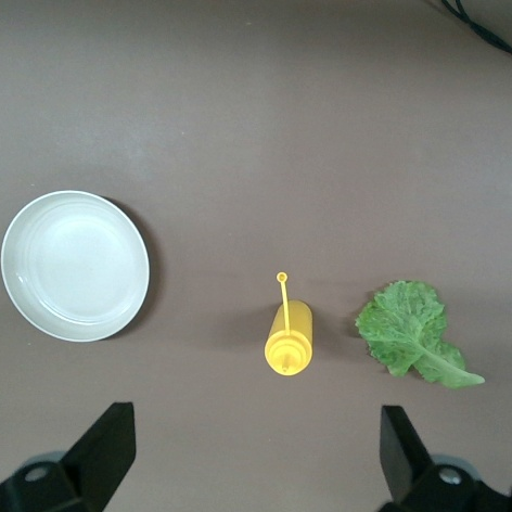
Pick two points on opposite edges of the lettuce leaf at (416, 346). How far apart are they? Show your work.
Actual span ~ 13.6 cm
Edge pixels: (384, 288), (435, 381)
Span in the image = sqrt((435 - 384)**2 + (381 - 288)**2) = 106 px
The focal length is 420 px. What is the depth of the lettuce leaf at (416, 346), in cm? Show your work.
Distance from the camera = focal length * actual span / span in the image = 420 * 13.6 / 106 = 53.9 cm
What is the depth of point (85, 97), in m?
0.536
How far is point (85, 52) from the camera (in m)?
0.528
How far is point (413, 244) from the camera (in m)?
0.538
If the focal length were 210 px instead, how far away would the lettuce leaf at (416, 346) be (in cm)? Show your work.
Distance from the camera = focal length * actual span / span in the image = 210 * 13.6 / 106 = 26.9 cm
